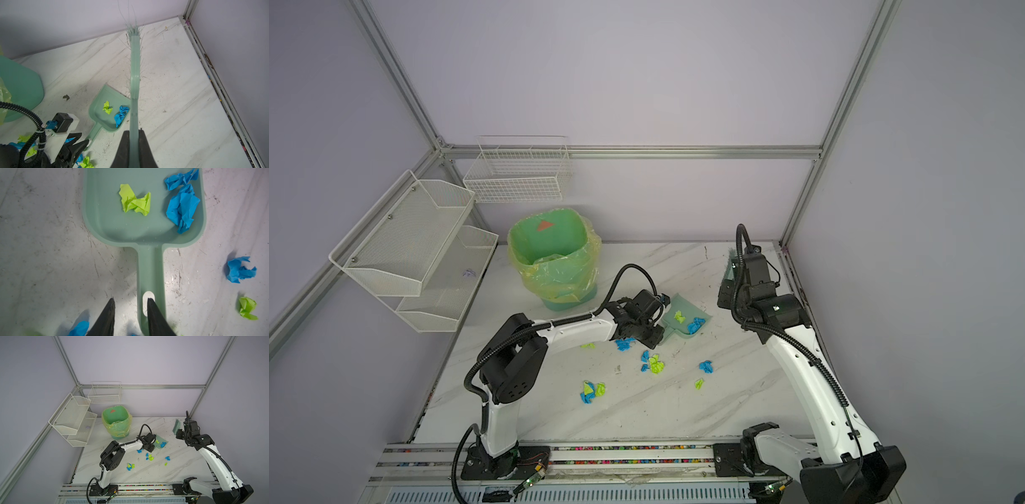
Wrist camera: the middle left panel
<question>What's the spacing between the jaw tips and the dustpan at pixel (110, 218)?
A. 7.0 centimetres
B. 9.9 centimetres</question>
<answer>B</answer>
